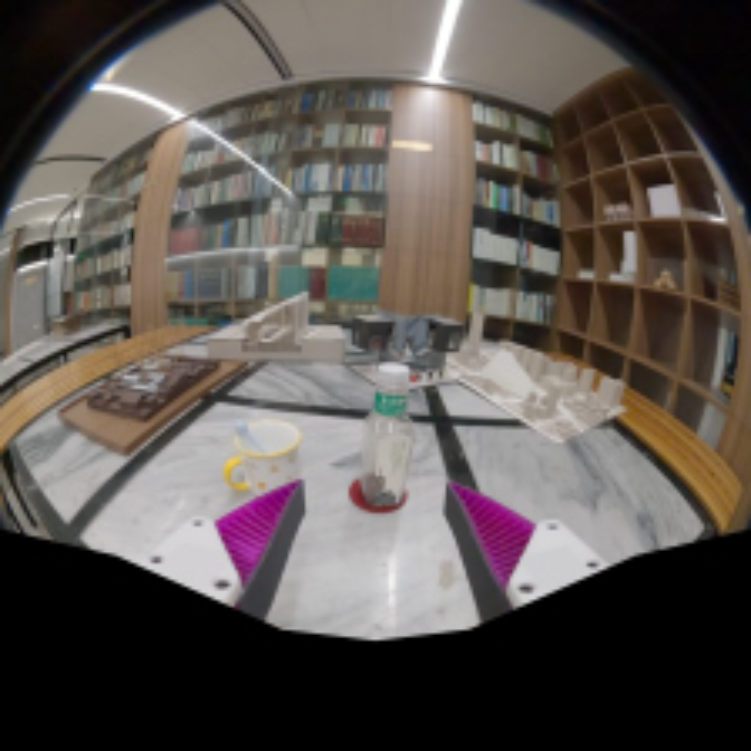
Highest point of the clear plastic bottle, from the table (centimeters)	20
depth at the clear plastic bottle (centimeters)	35
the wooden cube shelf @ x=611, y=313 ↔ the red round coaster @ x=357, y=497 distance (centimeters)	253
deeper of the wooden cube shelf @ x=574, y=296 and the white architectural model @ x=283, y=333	wooden cube shelf
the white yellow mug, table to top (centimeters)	9
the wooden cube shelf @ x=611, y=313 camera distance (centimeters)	180
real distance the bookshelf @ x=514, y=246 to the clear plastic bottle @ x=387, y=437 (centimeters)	256
